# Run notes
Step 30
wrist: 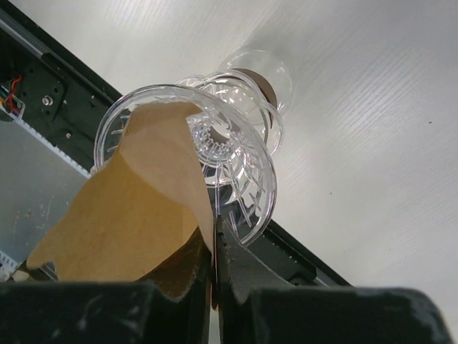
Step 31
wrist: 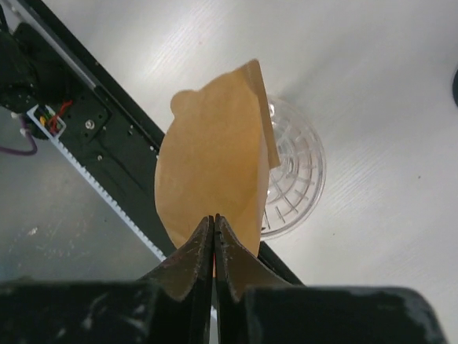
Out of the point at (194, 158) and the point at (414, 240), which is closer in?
The point at (194, 158).
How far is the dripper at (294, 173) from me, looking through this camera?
41.9 cm.
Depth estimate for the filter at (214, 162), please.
17.3 cm.
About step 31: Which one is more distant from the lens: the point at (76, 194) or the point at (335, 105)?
The point at (76, 194).
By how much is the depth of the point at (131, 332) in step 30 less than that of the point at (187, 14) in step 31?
37.9 cm.
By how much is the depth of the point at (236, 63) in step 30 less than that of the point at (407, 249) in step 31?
6.5 cm.
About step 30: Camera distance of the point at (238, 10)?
31.4 cm.
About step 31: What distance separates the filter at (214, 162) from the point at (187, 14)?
31.4 cm.
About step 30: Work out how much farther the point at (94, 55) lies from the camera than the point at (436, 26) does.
10.3 cm.
